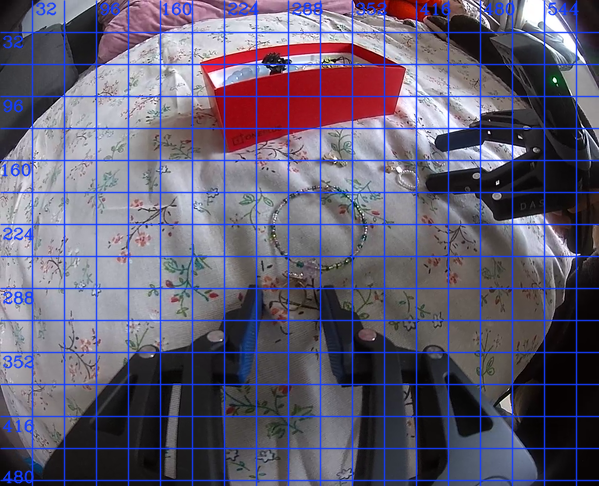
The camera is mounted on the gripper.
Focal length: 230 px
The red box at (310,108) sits 6.6 inches from the camera.
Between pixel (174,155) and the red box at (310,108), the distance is 4.6 inches.
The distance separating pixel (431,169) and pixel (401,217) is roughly 2.7 inches.
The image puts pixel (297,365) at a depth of 4.0 inches.
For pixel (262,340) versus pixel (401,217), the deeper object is pixel (401,217).
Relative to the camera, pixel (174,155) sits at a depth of 6.5 inches.
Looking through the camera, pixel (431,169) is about 6.6 inches away.
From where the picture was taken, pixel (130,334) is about 3.9 inches away.
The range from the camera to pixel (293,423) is 3.3 inches.
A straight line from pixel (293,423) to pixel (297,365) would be 1.3 inches long.
